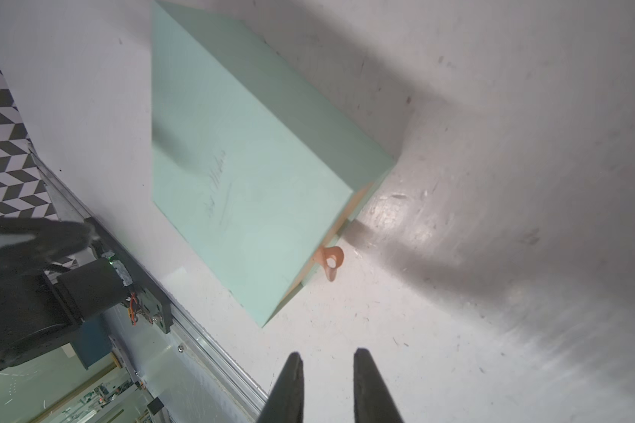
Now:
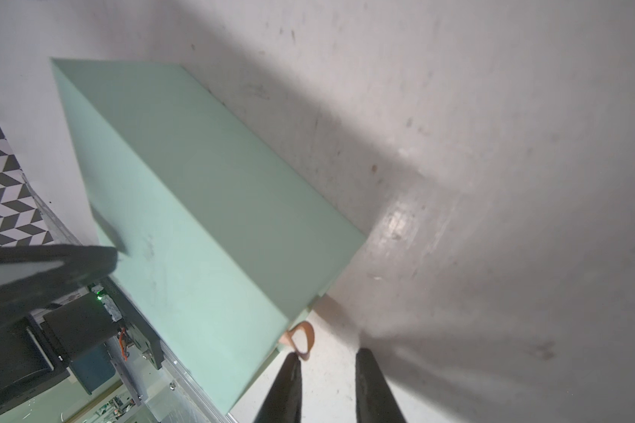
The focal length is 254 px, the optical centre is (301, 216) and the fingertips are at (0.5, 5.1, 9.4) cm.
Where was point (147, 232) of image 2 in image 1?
[220, 148]
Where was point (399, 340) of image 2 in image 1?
[417, 251]
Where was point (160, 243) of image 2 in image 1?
[232, 157]
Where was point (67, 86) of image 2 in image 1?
[165, 19]
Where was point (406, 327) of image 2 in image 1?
[424, 239]
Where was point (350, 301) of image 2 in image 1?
[377, 222]
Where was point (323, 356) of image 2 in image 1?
[345, 283]
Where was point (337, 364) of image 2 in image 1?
[358, 288]
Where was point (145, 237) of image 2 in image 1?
[216, 154]
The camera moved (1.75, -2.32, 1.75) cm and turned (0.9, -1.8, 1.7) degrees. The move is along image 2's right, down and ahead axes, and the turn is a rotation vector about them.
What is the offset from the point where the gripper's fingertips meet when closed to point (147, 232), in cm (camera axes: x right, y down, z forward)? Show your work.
Same point in image 1: (220, 148)
Lens distortion: small
With the camera's turn undone = (220, 148) rotated by (-0.9, 1.8, -1.7) degrees = (227, 155)
Parallax in x = 227 − 147 = 80 px
Pixels from centre = 227 − 301 = -74 px
Depth = (focal length × move right − pixels from centre × move ahead) / parallax = (254 × 1.75 − (-74) × 1.75) / 80 = (444.5 − (-129.5)) / 80 = 574 / 80 = 7.2 cm
Right of the camera = (x − centre x) × depth / focal length = (147 − 301) × 7.2 / 254 = -4.4 cm
Down from the camera = (y − centre y) × depth / focal length = (232 − 216) × 7.2 / 254 = 0.5 cm
From the fingertips = (right, down, depth) − fingertips = (-4.4, 0.5, 7.2) − (0.5, 5.1, 9.4) = (-4.9, -4.6, -2.2) cm
Between the fingers? no
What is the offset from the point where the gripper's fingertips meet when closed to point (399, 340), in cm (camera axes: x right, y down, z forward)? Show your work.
Same point in image 1: (417, 251)
Lens distortion: small
With the camera's turn undone = (417, 251) rotated by (-0.9, 1.8, -1.7) degrees = (428, 252)
Parallax in y = 252 − 340 = -88 px
Pixels from centre = 252 − 216 = 36 px
Depth = (focal length × move down − pixels from centre × move ahead) / parallax = (254 × (-2.32) − 36 × 1.75) / (-88) = (-589.28 − 63) / (-88) = -652.28 / (-88) = 7.4 cm
Right of the camera ≈ 2.8 cm
Down from the camera ≈ 3.4 cm
From the fingertips = (right, down, depth) − fingertips = (2.8, 3.4, 7.4) − (0.5, 5.1, 9.4) = (2.3, -1.7, -2.0) cm
Between the fingers? no
